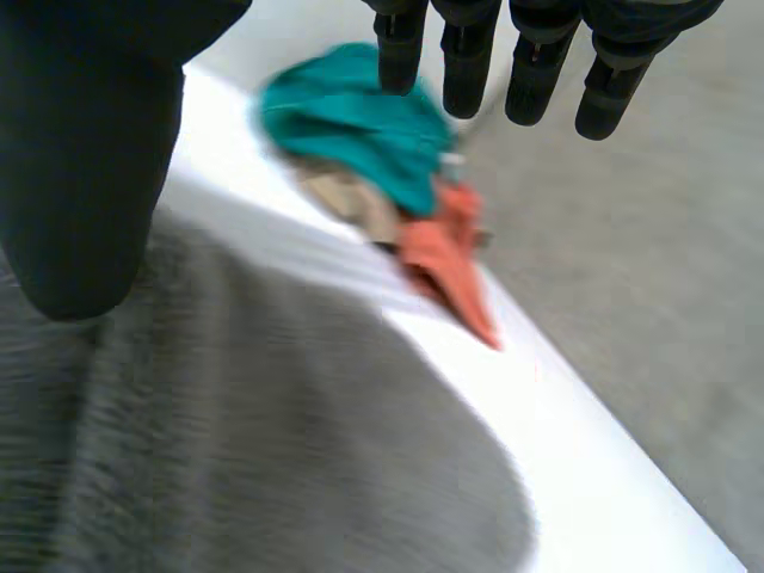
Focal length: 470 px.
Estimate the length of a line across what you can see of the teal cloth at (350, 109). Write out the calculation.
Real size ≈ 21.1 cm
Endpoints: (280, 74), (439, 153)
Size in the image = sqrt((439 - 280)^2 + (153 - 74)^2) = 178 px
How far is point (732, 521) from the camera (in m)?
0.522
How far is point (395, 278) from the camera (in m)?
0.467
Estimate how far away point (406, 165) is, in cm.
50.5
